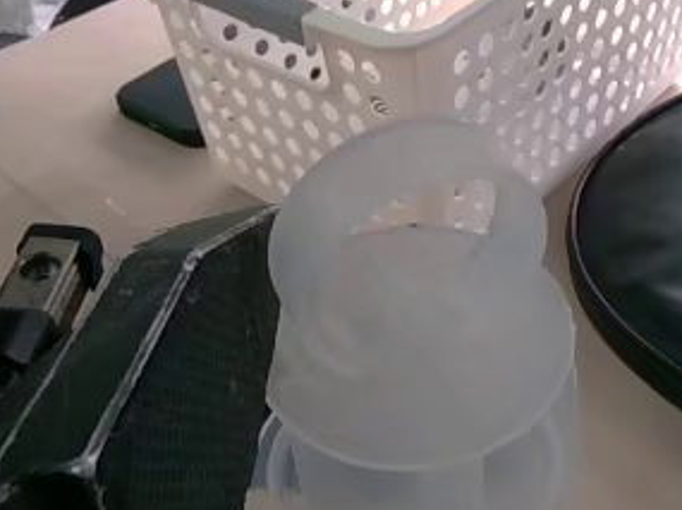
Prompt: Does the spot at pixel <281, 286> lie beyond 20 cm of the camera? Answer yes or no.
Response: no

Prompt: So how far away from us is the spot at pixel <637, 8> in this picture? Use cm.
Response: 39.5

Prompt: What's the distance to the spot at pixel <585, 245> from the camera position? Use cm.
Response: 37.3

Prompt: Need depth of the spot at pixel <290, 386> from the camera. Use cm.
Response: 11.1

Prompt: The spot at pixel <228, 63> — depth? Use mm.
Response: 372

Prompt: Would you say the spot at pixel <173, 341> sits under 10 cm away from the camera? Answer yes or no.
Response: yes

